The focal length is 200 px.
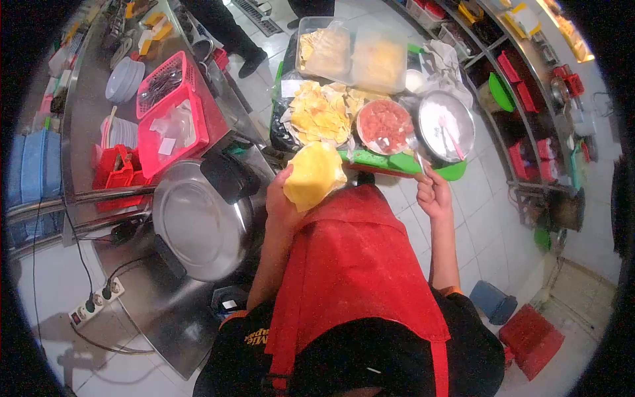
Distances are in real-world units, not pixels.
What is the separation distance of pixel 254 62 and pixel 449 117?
157.7 cm

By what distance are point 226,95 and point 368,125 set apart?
3.037 feet

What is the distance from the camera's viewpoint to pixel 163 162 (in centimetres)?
58.9

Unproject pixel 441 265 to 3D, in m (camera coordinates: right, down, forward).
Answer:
(0.282, 0.136, 0.390)

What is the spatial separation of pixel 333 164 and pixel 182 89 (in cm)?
57.5

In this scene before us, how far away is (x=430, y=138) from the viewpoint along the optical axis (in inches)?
22.97

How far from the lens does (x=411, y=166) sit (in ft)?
1.912

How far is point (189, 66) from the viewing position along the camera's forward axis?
19.83 inches

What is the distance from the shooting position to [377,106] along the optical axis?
0.540 metres

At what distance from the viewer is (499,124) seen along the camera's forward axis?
1.128 m

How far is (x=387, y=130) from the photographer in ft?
1.791

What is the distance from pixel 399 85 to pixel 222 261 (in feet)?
2.464

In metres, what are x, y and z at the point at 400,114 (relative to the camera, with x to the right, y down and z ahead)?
(0.251, -0.280, 0.538)

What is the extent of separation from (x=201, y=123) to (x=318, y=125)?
1.234ft

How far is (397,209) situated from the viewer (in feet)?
4.919

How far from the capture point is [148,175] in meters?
0.508

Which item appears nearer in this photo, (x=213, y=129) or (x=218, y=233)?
(x=218, y=233)

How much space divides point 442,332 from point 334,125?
1.745 feet

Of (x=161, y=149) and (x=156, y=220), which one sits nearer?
(x=156, y=220)

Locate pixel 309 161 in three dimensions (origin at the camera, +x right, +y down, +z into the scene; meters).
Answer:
(-0.018, -0.088, 0.387)
